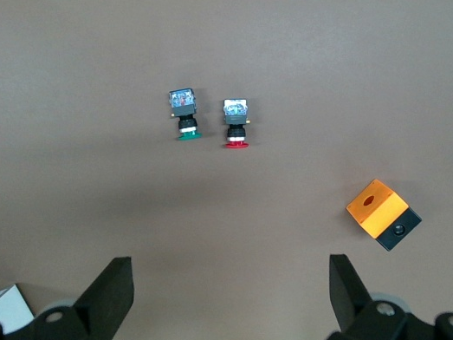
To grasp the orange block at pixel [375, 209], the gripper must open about 7.1 cm.
